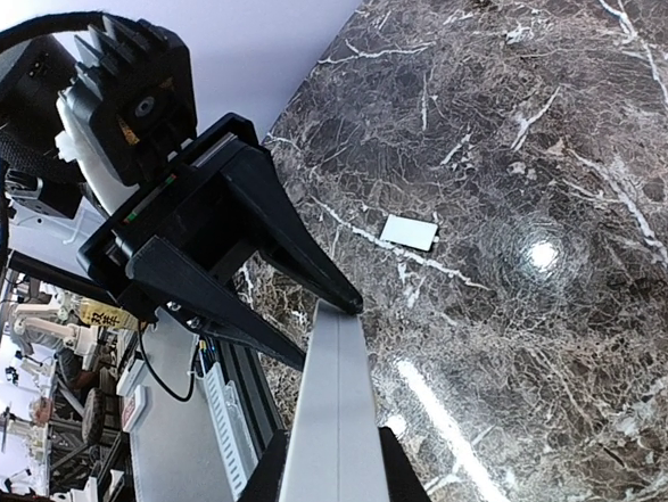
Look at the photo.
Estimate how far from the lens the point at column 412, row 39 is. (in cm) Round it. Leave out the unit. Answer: 45
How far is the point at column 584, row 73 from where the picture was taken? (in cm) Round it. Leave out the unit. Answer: 25
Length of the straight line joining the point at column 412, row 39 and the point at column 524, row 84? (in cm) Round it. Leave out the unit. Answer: 21
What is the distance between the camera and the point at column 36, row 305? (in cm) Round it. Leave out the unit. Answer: 105
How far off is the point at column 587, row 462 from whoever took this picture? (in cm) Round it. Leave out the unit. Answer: 17
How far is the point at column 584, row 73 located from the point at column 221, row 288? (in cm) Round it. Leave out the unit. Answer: 31
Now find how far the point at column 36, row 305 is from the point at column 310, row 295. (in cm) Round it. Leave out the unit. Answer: 118
